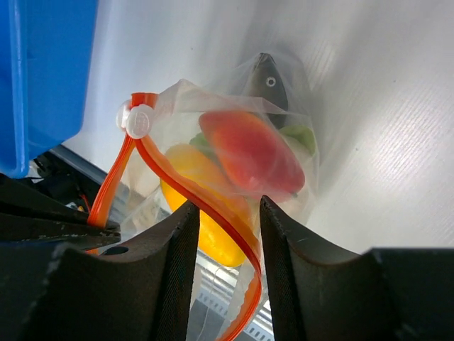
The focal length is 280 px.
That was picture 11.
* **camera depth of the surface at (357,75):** 29.4 centimeters
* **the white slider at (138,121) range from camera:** 14.7 centimeters
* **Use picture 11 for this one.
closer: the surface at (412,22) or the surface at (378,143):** The surface at (412,22)
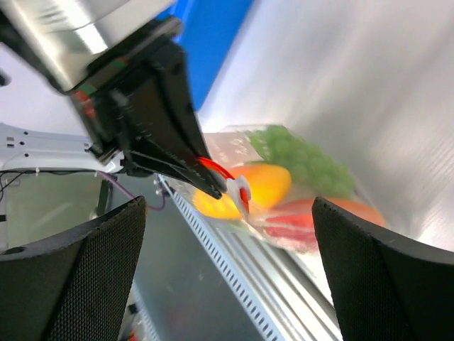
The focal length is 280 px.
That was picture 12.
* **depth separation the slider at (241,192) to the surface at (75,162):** 25.6 centimeters
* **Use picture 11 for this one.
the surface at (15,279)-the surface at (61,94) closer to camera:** The surface at (15,279)
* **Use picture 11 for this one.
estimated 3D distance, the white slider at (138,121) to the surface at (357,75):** 25.2 centimeters
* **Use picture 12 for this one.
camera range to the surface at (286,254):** 42.8 centimeters
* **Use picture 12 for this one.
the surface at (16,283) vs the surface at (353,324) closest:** The surface at (16,283)
